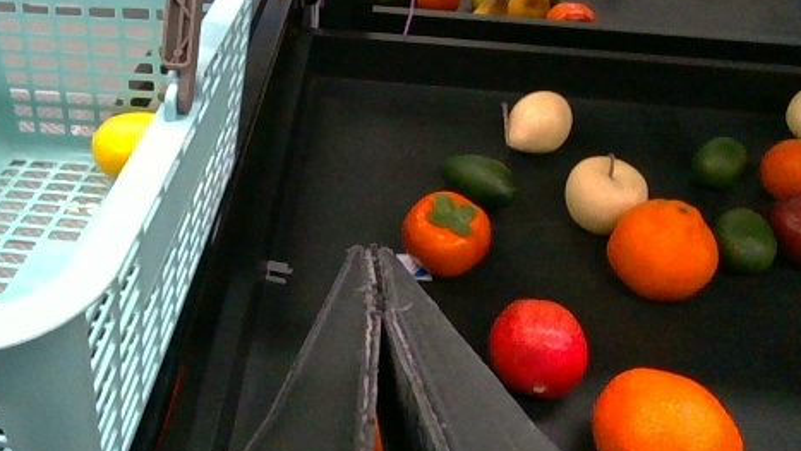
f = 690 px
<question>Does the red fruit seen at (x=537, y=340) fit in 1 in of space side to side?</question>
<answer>no</answer>
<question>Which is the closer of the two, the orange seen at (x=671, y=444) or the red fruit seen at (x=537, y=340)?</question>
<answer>the orange</answer>
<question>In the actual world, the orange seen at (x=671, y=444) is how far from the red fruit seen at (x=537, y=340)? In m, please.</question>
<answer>0.11 m</answer>
